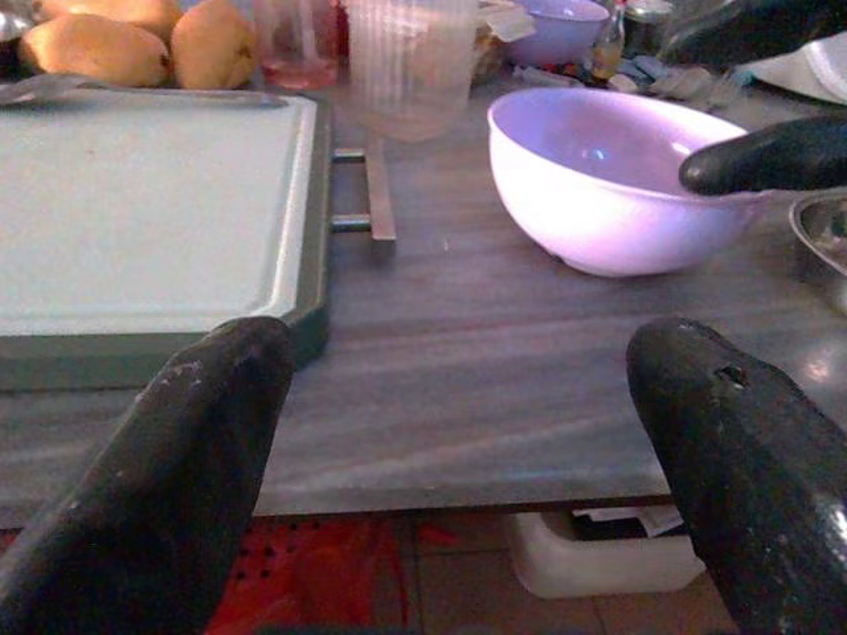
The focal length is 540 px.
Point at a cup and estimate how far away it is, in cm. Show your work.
Location: (295, 29)
Edges: (258, 44), (336, 44)
Apparent size = 336 − 258 = 78 px
Real size ≈ 6.4 cm
Distance = focal length × real size ÷ apparent size = 540 × 6.4 ÷ 78 = 44.3 cm
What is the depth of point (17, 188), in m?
0.249
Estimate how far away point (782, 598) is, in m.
0.061
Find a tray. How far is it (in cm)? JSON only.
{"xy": [166, 217], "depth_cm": 23.9}
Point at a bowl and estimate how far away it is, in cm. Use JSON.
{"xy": [586, 159], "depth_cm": 30.5}
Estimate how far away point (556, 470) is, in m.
0.177
